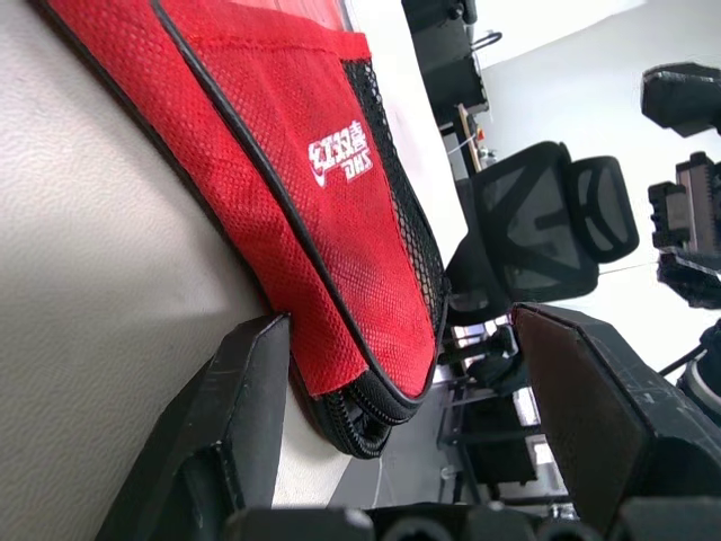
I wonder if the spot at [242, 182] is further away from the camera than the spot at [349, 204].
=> Nope
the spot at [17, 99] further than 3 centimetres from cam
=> Yep
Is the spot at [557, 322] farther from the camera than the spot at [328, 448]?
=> Nope
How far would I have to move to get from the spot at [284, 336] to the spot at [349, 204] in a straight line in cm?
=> 4.9 centimetres
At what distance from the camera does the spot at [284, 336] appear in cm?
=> 10.4 centimetres
